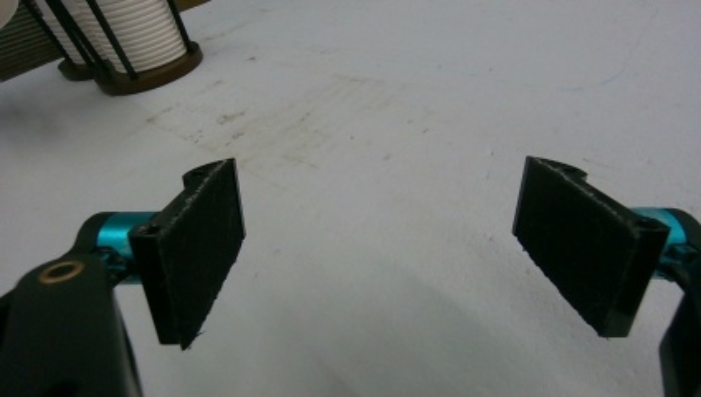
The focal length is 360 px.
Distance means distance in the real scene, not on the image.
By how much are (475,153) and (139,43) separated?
1.048ft

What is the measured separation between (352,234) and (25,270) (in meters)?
0.172

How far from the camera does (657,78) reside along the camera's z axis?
21.1cm

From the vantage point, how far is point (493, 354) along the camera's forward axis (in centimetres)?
11.5

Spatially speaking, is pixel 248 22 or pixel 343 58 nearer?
pixel 343 58

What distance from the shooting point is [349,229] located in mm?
166

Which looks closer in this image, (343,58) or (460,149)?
(460,149)

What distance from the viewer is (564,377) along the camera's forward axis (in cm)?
10.7

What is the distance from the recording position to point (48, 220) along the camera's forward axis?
21.2cm

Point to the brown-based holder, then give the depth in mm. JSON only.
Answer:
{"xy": [133, 38], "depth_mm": 326}

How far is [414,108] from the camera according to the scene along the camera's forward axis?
0.767ft

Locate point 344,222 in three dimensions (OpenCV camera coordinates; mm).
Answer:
(-3, 12, 169)

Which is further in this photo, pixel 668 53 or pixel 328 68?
pixel 328 68

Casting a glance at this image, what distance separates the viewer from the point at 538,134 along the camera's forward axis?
0.631ft

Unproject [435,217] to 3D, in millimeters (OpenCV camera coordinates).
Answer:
(38, 9, 162)

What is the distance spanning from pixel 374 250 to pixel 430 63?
183 mm

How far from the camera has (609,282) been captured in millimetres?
71
